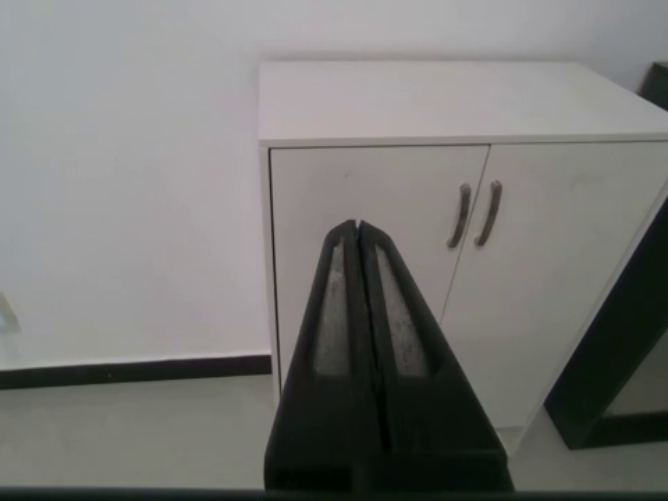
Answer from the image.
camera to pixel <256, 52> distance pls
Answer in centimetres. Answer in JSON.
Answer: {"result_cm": 75.5}
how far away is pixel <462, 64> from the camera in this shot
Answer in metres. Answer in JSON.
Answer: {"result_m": 0.775}
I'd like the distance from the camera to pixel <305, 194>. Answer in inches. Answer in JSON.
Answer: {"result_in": 22.1}
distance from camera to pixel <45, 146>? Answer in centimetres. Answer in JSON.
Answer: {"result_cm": 80.1}
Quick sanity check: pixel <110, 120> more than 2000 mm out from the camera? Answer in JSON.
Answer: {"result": false}
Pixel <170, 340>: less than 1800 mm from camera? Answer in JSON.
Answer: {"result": true}
